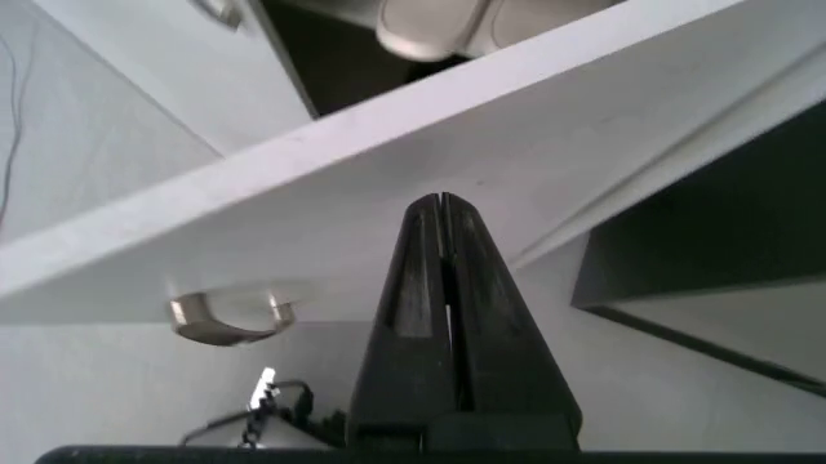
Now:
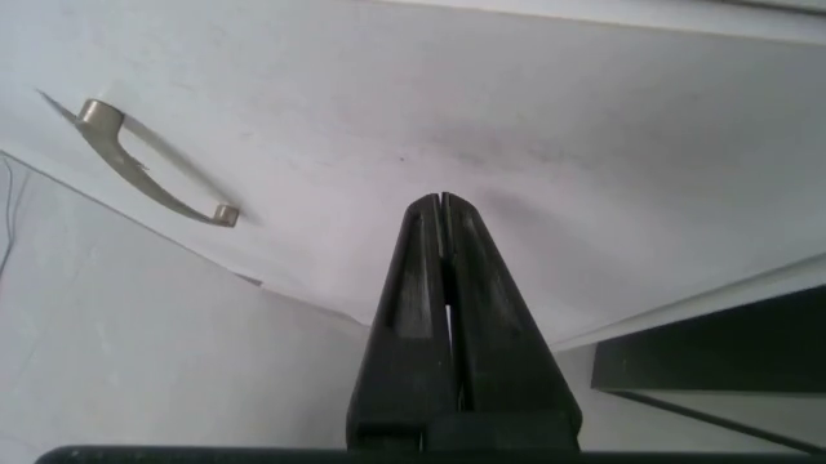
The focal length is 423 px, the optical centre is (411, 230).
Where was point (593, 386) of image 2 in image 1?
[572, 303]
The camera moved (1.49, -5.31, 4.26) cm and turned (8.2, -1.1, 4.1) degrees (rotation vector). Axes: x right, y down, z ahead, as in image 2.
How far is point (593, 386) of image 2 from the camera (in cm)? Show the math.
In image 1: (572, 303)
Lens distortion: small
With the camera's turn undone = (572, 303) rotated by (-8.2, 1.1, -4.1) degrees = (594, 355)
Shift in y = 355 − 386 = -31 px
Pixels from centre = 355 − 230 = 125 px
Depth = (focal length × move down − pixels from centre × move ahead) / shift = (423 × (-5.31) − 125 × 4.26) / (-31) = (-2246.13 − 532.5) / (-31) = -2778.63 / (-31) = 89.6 cm
